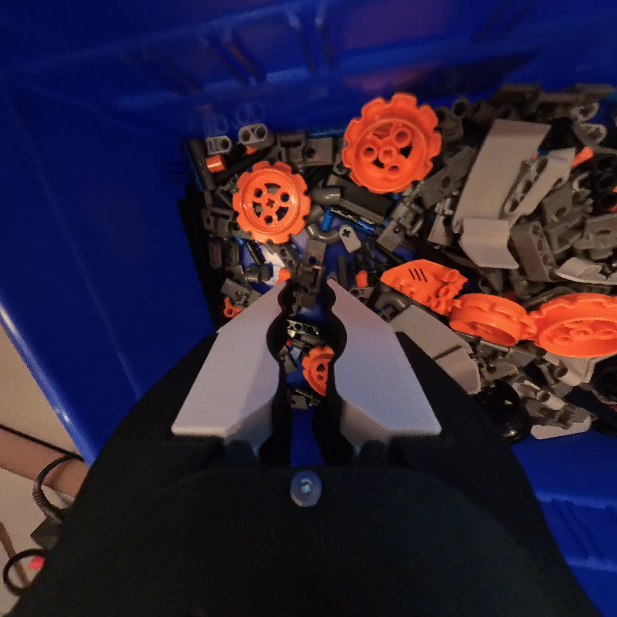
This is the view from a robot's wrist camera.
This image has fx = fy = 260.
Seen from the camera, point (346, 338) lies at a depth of 92 millimeters.
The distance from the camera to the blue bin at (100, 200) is 104 millimeters.
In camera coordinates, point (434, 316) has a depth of 148 millimeters.
